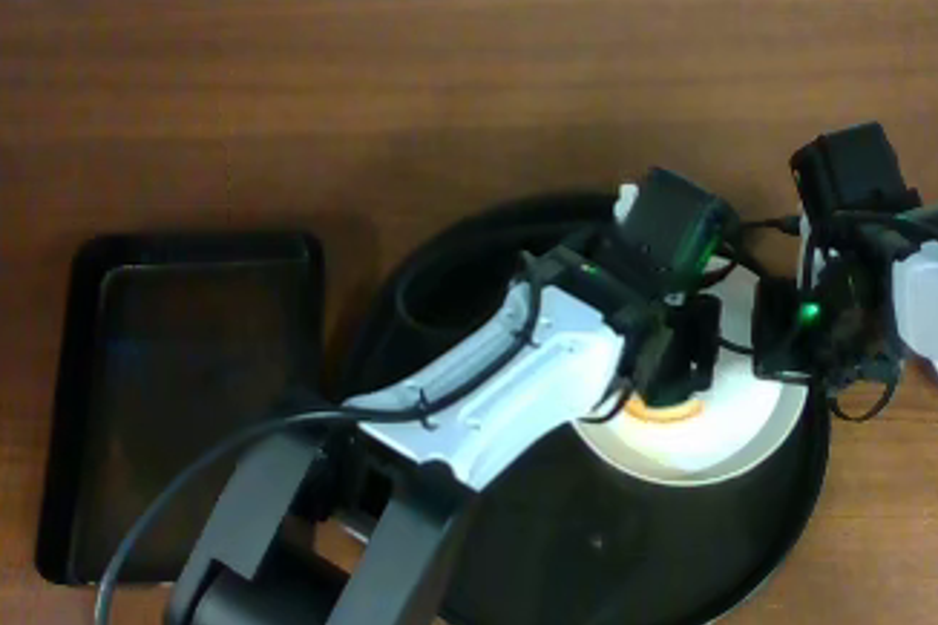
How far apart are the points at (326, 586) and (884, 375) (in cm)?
46.1
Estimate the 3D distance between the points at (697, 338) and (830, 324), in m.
0.091
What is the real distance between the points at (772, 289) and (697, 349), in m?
0.064
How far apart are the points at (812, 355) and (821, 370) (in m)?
0.014
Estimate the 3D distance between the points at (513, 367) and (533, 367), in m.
0.012
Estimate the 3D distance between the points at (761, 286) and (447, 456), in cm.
38.7
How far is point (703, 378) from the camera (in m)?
0.867
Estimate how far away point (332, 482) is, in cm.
55.6
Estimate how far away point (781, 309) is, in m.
0.871
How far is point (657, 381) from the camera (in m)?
0.873
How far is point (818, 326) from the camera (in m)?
0.830
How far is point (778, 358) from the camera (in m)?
0.862
